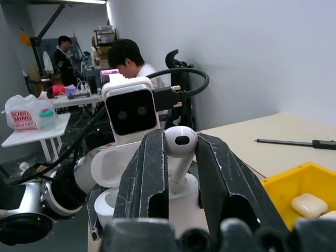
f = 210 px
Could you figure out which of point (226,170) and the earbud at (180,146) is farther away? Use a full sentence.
Between point (226,170) and the earbud at (180,146), the object deeper in the scene is the earbud at (180,146).

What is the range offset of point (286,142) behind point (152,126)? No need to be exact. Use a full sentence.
The difference in camera distance, point (286,142) minus point (152,126), is 424 millimetres.

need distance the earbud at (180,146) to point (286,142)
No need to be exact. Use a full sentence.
The distance from the earbud at (180,146) to point (286,142) is 620 millimetres.

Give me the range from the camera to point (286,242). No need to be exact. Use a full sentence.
Point (286,242) lies at roughly 48 millimetres from the camera.

